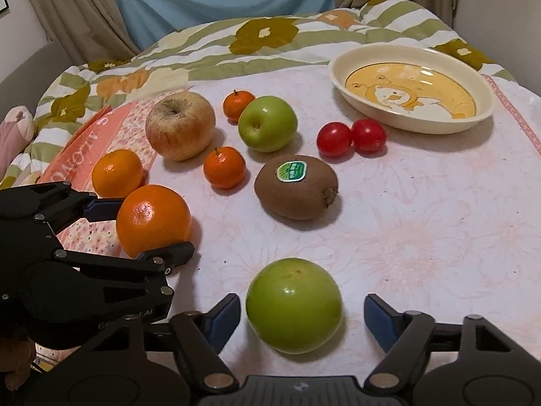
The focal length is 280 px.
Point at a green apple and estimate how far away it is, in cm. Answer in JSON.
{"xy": [292, 300], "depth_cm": 12.0}
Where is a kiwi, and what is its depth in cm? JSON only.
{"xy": [303, 190], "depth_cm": 18.9}
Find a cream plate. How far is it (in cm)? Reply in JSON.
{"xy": [408, 87], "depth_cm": 29.6}
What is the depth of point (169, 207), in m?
0.189
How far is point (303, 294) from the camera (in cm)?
12.1
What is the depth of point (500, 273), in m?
0.171
